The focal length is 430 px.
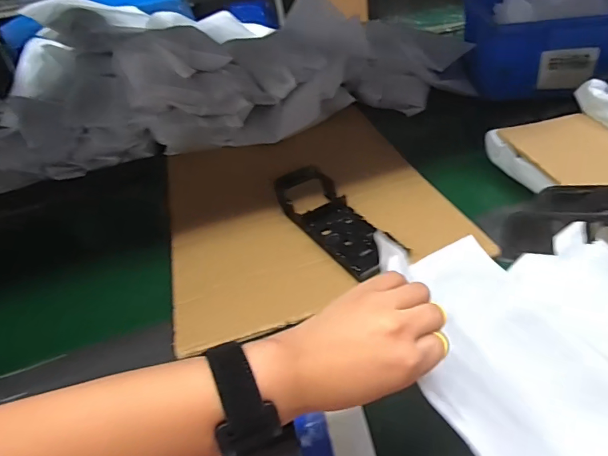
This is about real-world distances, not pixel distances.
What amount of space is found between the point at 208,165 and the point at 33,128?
12.93 inches

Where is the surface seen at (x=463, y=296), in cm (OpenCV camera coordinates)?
(16.0, 6.8, 42.0)

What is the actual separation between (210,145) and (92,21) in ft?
1.39

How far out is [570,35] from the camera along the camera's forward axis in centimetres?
73.7

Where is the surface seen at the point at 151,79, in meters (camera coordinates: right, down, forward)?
(-0.237, -0.234, 0.706)

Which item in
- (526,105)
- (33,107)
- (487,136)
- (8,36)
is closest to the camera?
(487,136)

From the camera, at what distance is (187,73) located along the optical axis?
69.9 cm

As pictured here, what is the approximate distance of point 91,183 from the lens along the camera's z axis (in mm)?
825

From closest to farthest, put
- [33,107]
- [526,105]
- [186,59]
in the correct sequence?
[186,59] → [33,107] → [526,105]

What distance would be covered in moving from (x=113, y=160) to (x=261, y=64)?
0.32 metres

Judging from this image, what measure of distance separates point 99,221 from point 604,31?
0.98 meters

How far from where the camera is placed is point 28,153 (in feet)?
2.69

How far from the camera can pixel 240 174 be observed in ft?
2.33

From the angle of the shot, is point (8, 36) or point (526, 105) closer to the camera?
point (526, 105)

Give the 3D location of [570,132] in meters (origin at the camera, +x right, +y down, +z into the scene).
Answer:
(0.386, -0.138, 0.591)

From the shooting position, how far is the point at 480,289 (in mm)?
428

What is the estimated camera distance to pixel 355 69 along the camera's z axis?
0.87 metres

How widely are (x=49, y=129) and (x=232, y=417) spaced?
76.7cm

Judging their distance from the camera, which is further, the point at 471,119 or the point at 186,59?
the point at 471,119

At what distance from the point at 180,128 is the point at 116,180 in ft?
0.64

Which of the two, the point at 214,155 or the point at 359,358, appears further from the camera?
the point at 214,155

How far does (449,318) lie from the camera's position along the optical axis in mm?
404

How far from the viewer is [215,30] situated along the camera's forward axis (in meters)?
1.05
